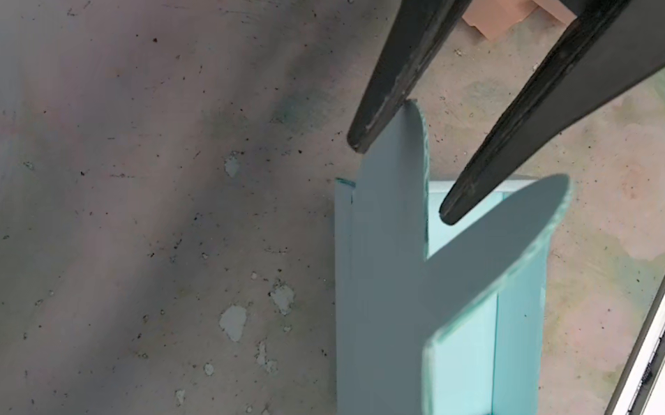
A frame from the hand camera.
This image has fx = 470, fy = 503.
Comparing the point at (317, 87) and the point at (525, 385), the smaller distance from the camera belongs to the point at (525, 385).
The camera is separated from the point at (558, 271) by 0.31 m.
The Euclidean distance from the point at (525, 385) to the point at (619, 365) measures 0.09 m.
A straight line from the point at (317, 87) to the point at (252, 84) would be 0.05 m long.
Of the point at (78, 9) and the point at (278, 283), the shallower in depth is the point at (278, 283).
The camera is separated from the point at (619, 365) by 0.29 m.
The distance from the camera to the point at (252, 84) is 0.37 m.
